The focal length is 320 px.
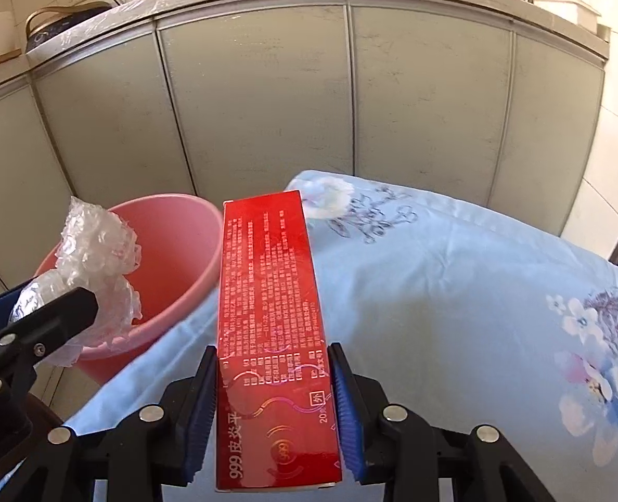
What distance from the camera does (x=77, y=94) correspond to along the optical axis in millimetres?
555

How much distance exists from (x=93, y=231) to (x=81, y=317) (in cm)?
3.8

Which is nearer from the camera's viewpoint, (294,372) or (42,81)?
(294,372)

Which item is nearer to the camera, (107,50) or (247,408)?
(247,408)

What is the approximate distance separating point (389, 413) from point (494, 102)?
0.79 metres

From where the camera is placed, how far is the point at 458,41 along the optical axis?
1.739 ft

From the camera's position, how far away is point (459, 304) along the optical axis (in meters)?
0.22

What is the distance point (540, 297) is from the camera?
21.9 centimetres

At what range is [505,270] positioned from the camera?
0.24 meters

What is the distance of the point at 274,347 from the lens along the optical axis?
109mm

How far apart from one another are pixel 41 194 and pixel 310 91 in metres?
0.70

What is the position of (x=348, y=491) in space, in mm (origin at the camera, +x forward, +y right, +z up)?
(132, 24, -124)

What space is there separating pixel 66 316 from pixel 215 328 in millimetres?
115

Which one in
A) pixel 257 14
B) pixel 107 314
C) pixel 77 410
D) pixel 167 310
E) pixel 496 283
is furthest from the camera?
pixel 77 410

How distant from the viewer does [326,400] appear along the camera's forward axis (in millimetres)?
95

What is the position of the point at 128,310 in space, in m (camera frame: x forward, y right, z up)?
(0.125, -0.080, -0.026)

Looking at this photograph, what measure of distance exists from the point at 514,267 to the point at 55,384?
98.0 cm

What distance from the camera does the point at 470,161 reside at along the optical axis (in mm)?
721

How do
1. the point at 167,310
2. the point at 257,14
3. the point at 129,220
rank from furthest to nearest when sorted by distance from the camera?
the point at 257,14, the point at 129,220, the point at 167,310

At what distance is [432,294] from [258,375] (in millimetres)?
172

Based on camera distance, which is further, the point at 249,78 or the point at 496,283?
the point at 249,78

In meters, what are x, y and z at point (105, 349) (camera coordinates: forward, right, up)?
(0.182, -0.140, -0.068)

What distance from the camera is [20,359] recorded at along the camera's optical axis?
70mm
